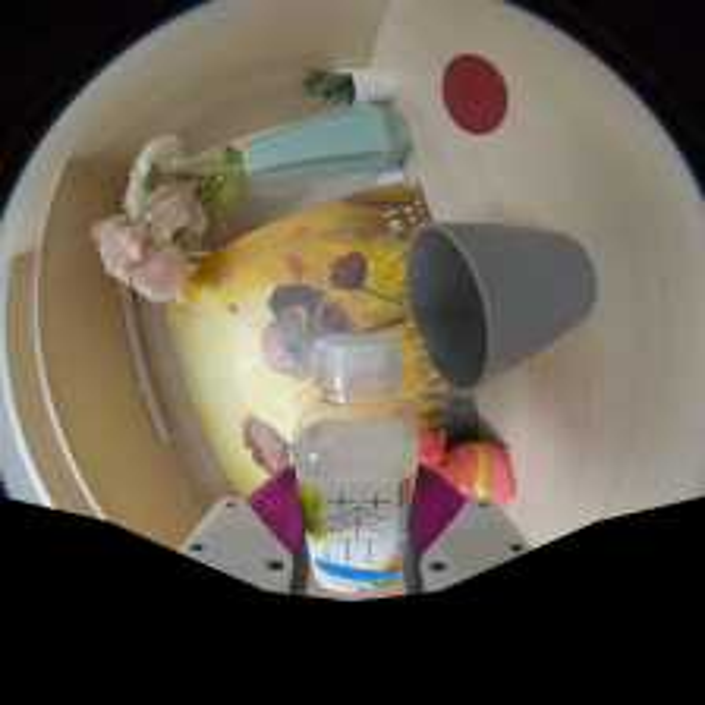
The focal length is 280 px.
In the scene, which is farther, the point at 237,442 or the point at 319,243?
the point at 237,442

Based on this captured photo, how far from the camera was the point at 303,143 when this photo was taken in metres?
0.235

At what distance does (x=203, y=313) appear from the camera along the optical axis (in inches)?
13.54

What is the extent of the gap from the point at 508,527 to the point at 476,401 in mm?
282

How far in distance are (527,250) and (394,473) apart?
11.1 cm

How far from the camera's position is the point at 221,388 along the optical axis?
0.361m

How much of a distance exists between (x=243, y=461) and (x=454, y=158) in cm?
48.3

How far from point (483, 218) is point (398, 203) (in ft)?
0.394

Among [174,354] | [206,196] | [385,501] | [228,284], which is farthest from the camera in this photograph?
[174,354]

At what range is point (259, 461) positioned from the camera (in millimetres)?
377

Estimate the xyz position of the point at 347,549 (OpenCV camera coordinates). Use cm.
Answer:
(-0.3, 9.0, 10.2)

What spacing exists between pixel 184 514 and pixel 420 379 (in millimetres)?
458

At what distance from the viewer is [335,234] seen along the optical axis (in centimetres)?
30.8

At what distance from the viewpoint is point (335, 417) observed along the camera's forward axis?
103mm

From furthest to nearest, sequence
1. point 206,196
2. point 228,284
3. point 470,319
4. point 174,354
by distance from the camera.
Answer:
point 174,354 → point 228,284 → point 206,196 → point 470,319

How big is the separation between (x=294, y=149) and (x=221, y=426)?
387 mm

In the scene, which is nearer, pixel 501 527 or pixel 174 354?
pixel 501 527

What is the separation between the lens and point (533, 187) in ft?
0.440

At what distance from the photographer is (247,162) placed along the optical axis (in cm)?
23.8

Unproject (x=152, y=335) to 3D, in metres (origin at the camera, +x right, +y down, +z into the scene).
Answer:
(-0.350, -0.029, 0.384)

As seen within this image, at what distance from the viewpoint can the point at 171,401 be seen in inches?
15.87

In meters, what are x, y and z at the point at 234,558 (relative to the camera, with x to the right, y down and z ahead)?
(-0.038, 0.065, 0.061)

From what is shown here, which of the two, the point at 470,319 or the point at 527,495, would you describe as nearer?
the point at 470,319
